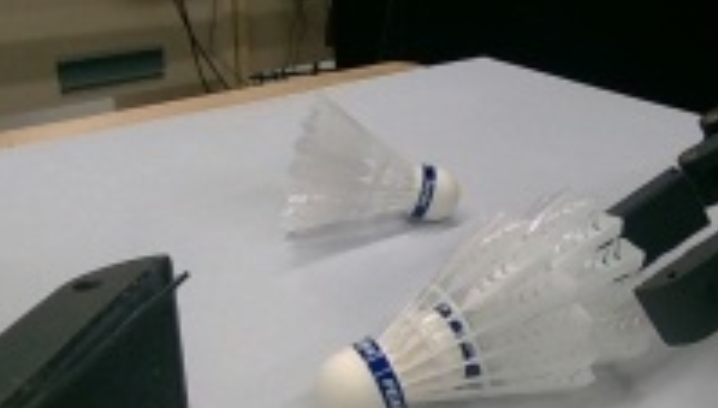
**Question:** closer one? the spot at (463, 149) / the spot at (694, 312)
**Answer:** the spot at (694, 312)

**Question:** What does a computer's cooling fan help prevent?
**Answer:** Overheating

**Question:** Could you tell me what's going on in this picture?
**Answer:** White badminton shuttlecocks with blue bands lie on a pale tabletop, with dark gripper parts showing at the left and right edges.

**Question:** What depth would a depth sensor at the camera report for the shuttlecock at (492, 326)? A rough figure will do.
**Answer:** 227 millimeters

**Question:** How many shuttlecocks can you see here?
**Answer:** There are two shuttlecocks in view.

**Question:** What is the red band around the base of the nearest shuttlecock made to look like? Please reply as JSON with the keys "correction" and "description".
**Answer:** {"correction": "The band is blue, not red.", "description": "It is a blue strip with white lettering on it."}

